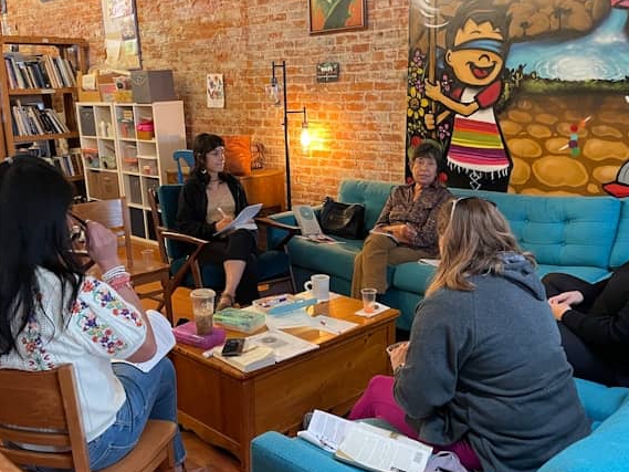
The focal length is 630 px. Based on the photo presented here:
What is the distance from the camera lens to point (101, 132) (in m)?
6.62

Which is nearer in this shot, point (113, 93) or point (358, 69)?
point (358, 69)

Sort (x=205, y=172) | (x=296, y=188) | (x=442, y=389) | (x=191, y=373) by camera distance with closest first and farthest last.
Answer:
(x=442, y=389) < (x=191, y=373) < (x=205, y=172) < (x=296, y=188)

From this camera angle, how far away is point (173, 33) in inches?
247

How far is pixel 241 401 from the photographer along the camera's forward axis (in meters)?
2.39

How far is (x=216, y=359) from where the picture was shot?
2425 mm

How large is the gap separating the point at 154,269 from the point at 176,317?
3.41 ft

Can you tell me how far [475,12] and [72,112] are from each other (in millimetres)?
4869

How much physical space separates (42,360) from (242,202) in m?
2.90

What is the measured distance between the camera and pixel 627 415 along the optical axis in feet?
4.18

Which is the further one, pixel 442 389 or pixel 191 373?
pixel 191 373

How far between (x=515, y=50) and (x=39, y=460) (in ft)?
11.8

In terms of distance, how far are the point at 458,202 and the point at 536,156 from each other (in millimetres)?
2522

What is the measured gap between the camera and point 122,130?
6383mm

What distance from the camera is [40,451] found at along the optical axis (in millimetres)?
1643

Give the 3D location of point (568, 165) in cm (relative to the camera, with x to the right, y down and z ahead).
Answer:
(158, -44, 396)

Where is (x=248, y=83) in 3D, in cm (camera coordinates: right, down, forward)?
(-60, -138, 570)

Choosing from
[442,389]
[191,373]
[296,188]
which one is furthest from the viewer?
[296,188]

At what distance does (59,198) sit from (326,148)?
3.77m

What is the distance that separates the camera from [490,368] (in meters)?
1.62

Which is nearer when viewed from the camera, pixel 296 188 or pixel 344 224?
pixel 344 224

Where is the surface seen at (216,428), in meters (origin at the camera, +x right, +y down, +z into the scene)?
(-0.40, 0.79, 2.56)

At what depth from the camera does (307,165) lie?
17.7 feet
